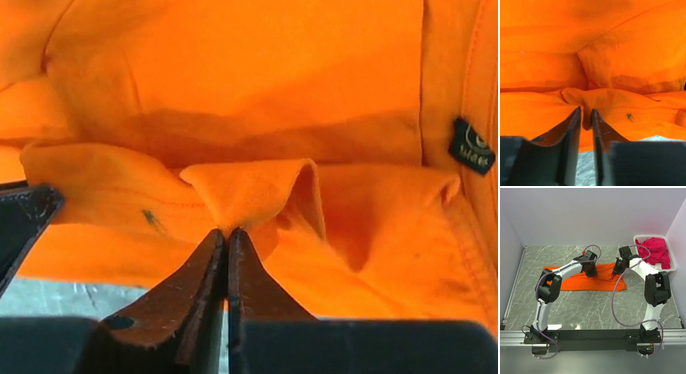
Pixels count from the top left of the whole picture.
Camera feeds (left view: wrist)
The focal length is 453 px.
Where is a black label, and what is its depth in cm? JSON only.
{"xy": [471, 145], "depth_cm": 15.9}
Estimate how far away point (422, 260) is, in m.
0.170
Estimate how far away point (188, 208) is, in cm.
18.7
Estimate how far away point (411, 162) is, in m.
0.175
